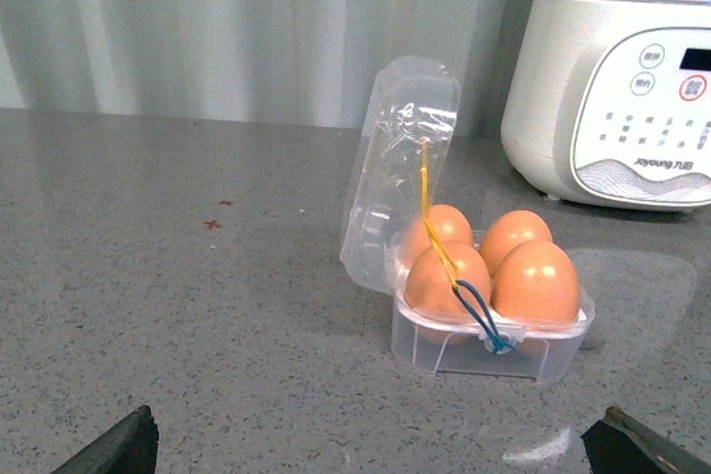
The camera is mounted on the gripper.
In the wrist camera image, does the open-lidded box at <412, 111> need to be moved right or left to be at the egg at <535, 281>?
(A) right
(B) left
Answer: A
Relative to the photo, should the open-lidded box at <412, 111> be pushed down or up so it arrives at the egg?
(A) up
(B) down
Answer: B
Would a 10 cm advance along the gripper axis leave the fingertips short of the level of the egg?
(A) No
(B) Yes
Answer: B
